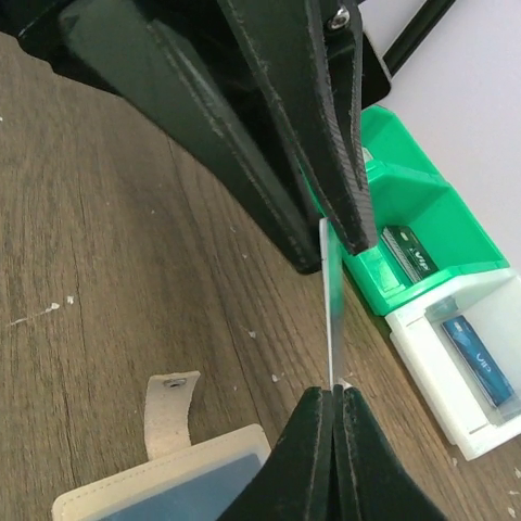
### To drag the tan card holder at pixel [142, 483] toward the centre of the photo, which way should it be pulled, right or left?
right

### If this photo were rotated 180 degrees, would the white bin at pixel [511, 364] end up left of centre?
yes

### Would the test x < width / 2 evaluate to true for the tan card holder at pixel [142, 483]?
yes

